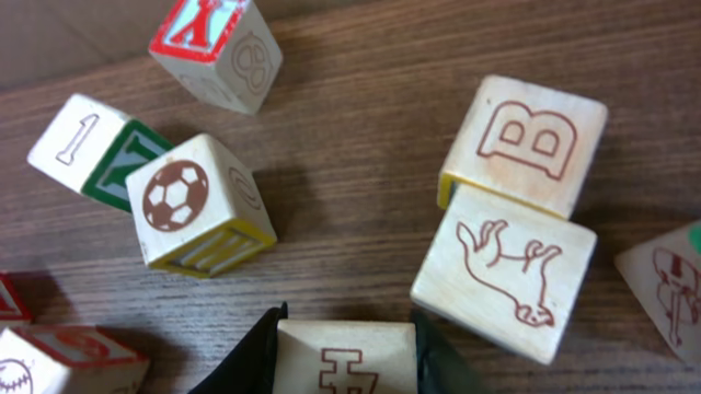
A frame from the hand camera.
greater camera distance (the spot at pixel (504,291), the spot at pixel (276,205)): The spot at pixel (276,205)
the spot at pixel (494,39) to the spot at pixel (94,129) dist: 0.150 m
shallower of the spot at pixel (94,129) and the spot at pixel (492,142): The spot at pixel (492,142)
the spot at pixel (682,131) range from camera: 0.111 m
